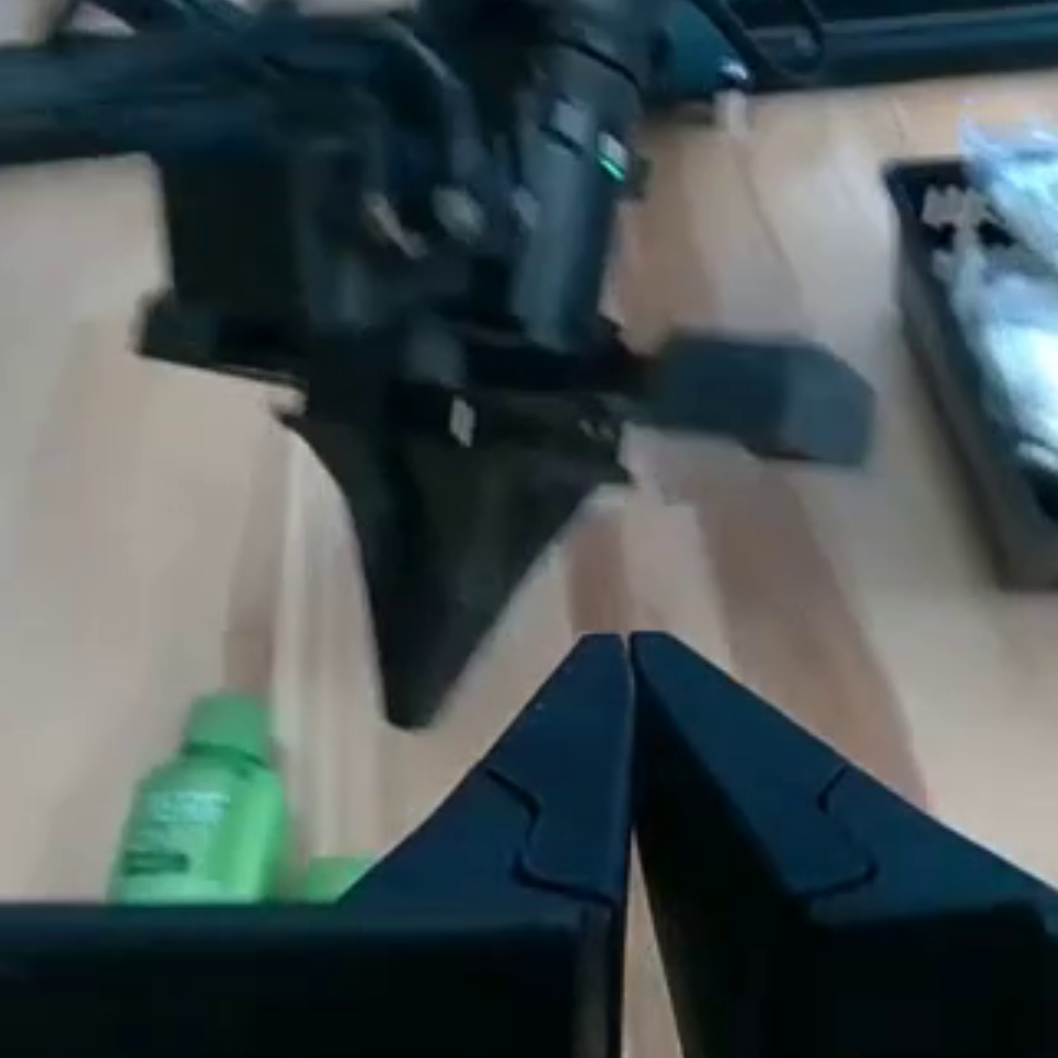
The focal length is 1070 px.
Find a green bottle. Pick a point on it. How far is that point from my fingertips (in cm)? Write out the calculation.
Where the fingertips would meet: pixel (646, 668), depth: about 10.9 cm
Green bottle: pixel (202, 852), depth: about 25.1 cm
Forward = object depth - fingertip depth = 25.1 - 10.9 = 14.2 cm
Right of the fingertips: about -9.1 cm
Down from the fingertips: about 6.8 cm
Distance = sqrt(forward^2 + right^2 + down^2) = sqrt(14.2^2 + (-9.1)^2 + 6.8^2) = 18.2 cm
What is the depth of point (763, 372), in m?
0.19
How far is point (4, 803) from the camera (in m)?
0.29
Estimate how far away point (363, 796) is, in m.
0.28
